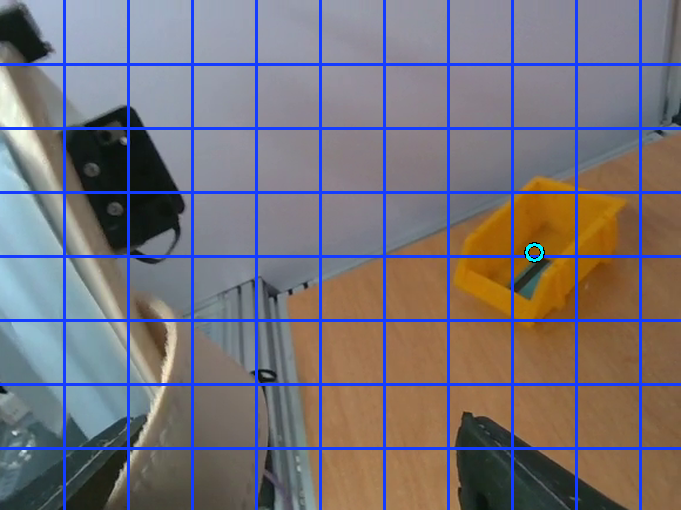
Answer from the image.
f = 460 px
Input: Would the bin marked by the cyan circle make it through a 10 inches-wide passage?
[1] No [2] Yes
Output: [2]
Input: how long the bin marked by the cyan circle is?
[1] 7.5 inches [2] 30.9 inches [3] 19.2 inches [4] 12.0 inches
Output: [1]
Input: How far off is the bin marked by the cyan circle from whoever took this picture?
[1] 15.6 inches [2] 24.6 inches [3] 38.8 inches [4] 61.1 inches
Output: [2]
